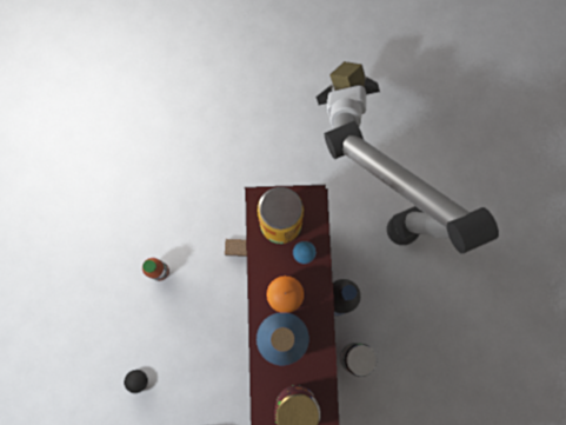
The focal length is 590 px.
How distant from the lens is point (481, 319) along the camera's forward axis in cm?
145.4

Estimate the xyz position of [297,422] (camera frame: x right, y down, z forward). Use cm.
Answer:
(2.2, 31.7, 87.7)

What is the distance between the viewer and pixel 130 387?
137.4cm

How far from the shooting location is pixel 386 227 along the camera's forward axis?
1.50 meters

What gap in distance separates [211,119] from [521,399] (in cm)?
106.3

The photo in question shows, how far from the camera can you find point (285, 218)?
93.3cm

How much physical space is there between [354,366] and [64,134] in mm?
949

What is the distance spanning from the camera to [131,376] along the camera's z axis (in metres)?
1.38

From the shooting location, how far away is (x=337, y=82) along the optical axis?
1.43 metres

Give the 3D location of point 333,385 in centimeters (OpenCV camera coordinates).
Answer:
(8.9, 30.3, 101.5)

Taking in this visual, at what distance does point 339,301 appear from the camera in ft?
4.07

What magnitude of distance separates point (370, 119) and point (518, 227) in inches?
18.88

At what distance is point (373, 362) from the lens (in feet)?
4.26

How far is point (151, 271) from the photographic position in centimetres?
136.6

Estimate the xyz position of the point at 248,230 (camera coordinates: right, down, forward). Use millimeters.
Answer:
(-62, 33, 1073)
